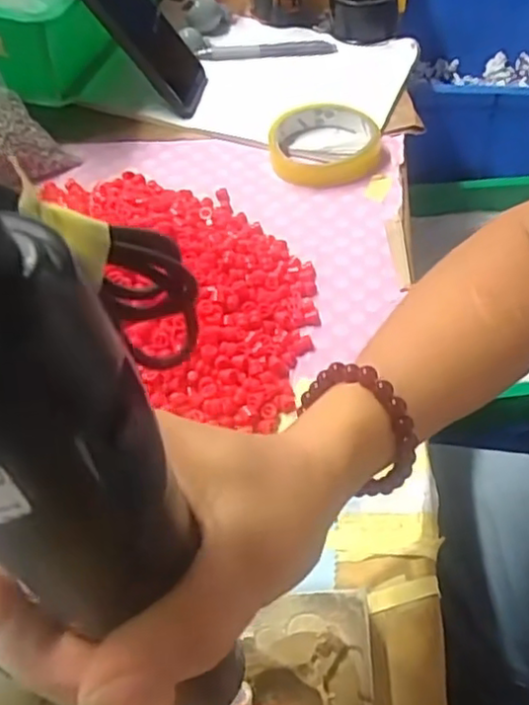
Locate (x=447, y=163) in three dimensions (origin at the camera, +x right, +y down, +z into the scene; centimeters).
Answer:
(29.0, -29.6, 97.8)

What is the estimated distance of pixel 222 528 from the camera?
17.2 cm

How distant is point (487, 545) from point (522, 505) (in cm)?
3.9

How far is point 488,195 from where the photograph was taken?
91.6 cm

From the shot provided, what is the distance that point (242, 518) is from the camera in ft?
0.579

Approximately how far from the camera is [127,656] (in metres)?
0.154

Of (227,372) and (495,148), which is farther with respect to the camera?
(495,148)

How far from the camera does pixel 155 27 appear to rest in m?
0.641

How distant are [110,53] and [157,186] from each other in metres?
0.157

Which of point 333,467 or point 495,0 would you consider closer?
point 333,467

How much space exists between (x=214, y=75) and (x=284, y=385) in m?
0.439

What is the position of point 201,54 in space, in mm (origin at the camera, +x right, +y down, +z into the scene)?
(-57, -307, 689)

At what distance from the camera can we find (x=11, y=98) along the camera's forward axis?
22.59 inches

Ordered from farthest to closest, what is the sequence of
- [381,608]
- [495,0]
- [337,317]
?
[495,0]
[337,317]
[381,608]

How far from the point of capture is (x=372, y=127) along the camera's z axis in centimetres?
56.2

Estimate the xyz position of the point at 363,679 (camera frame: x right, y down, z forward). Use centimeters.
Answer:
(4.7, 14.6, 29.8)

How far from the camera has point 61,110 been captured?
2.034ft

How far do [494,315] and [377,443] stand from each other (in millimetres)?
93

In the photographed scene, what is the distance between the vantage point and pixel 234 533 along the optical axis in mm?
172

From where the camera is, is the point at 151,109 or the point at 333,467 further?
the point at 151,109

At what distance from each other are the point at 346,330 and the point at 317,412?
0.212 m

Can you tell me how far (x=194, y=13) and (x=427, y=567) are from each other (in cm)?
64.0

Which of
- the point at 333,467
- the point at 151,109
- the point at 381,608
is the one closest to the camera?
the point at 333,467
